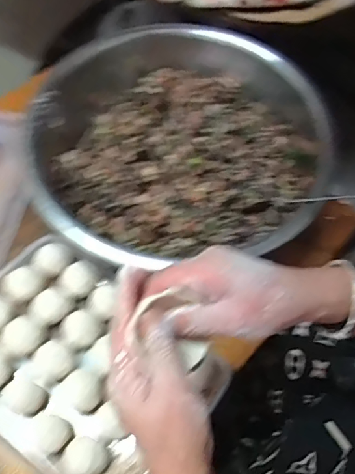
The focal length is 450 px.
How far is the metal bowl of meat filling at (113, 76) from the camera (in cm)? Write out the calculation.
Endpoints: (25, 147), (334, 147)
Physical span ≈ 42.2 cm
Apparent span = 334 − 25 = 309 px
Depth = focal length × physical span ÷ apparent span = 450 × 42.2 ÷ 309 = 61.5 cm
